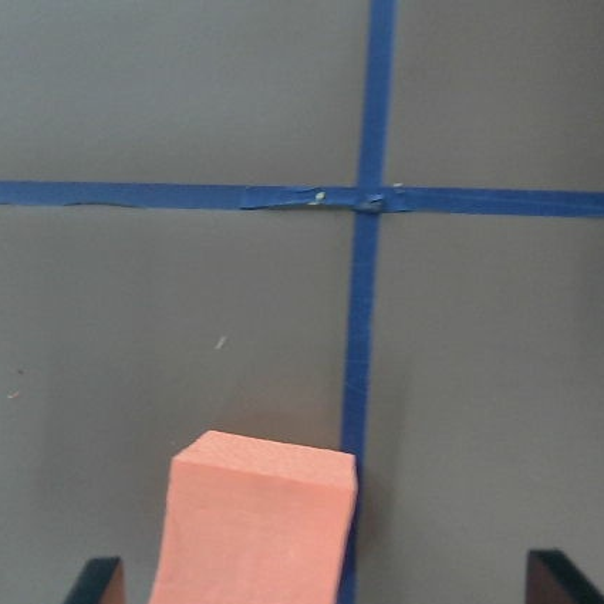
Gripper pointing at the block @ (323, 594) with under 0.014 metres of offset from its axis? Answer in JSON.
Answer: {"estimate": false}
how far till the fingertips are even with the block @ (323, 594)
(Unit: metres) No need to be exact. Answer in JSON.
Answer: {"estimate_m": 0.04}
